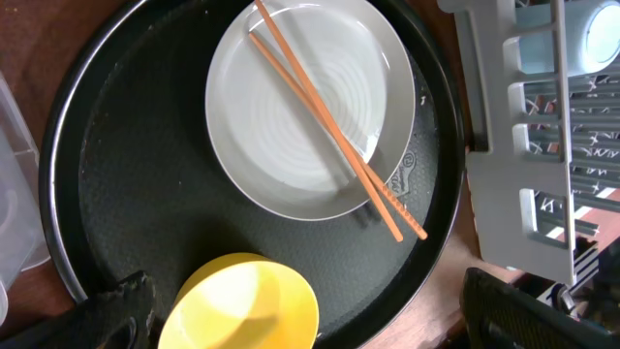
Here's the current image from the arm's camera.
As far as I can tell, the point at [33, 266] is 20.7 cm from the camera.
Behind the point at [142, 219], at a greater camera distance, sits the point at [317, 185], by 5.1 cm.
From the lens, the point at [350, 214] is about 31.0 cm away.
The distance between the camera and the point at [401, 243] comes out to 34.6 cm.
The camera is separated from the point at [317, 294] by 31.1 cm.
Relative to the camera, the point at [518, 219] sits at a depth of 34.0 cm.
The straight-line distance between the point at [317, 294] and the point at [401, 243] is 10.8 cm.
